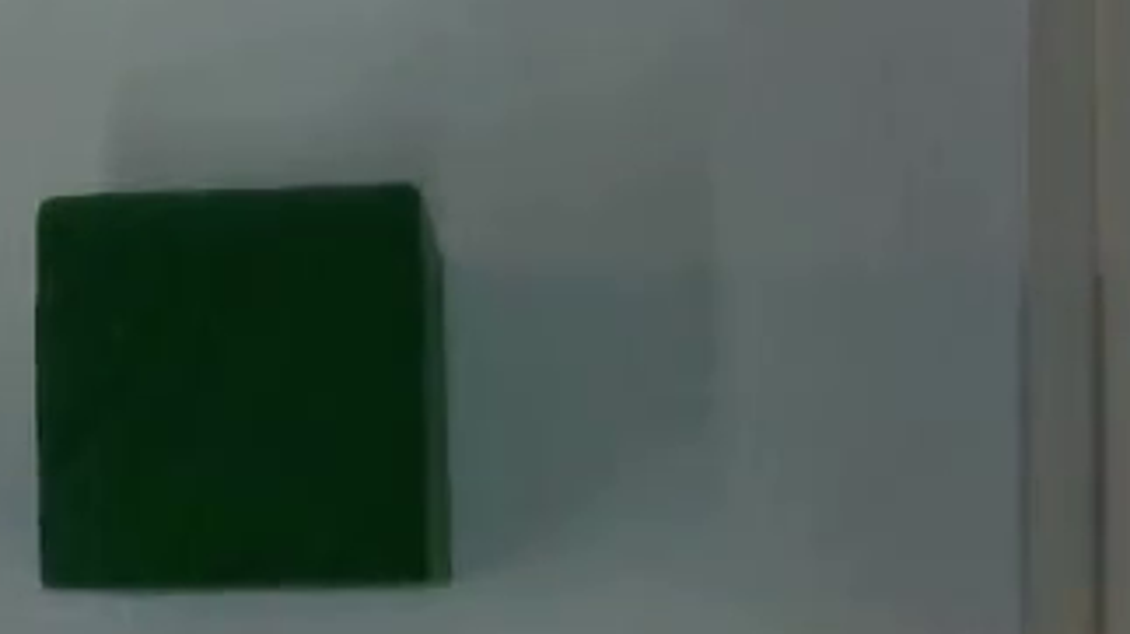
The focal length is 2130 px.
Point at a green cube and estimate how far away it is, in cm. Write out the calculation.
Position in the image: (239, 387)
Edge pixels: (35, 394), (444, 383)
Apparent size = sqrt((444 - 35)**2 + (394 - 383)**2) = 409 px
Physical size ~ 5.0 cm
Distance from the camera = focal length * physical size / apparent size = 2130 * 5.0 / 409 = 26.0 cm
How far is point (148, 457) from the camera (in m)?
0.259
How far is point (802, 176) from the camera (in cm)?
30.4
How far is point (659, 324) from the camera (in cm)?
30.5
